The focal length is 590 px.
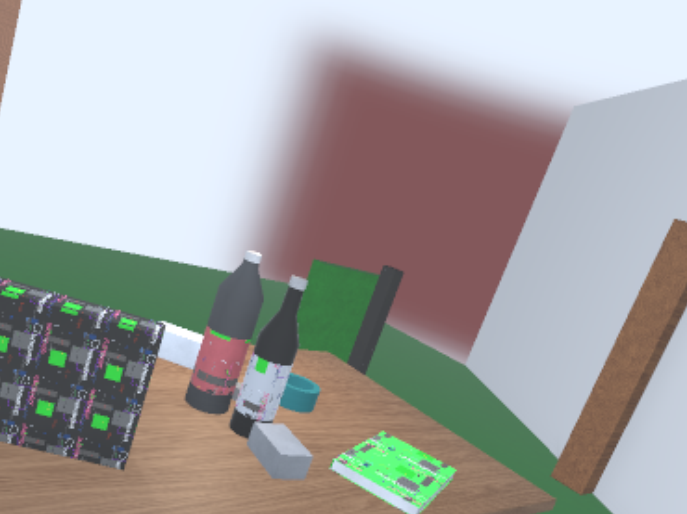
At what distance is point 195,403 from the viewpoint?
3.510 feet

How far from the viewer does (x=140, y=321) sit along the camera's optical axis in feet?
2.59

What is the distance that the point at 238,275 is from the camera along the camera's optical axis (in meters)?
1.07

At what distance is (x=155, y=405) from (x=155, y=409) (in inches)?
0.62

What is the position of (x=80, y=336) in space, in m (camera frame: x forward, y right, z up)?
(0.743, -0.348, -0.106)

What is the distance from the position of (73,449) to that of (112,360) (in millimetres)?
143

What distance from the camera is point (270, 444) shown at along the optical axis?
94.2 centimetres

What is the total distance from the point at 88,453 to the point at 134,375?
134 millimetres

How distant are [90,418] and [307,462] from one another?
360mm

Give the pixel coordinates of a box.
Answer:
(36, 368)

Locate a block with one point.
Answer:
(279, 451)

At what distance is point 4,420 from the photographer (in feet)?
2.42

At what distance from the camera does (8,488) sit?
654 mm

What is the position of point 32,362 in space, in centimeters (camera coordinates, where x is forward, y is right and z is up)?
(73.5, -41.3, -14.1)

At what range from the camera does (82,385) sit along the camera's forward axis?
2.470ft

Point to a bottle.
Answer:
(270,364)

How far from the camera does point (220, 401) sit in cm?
107.7
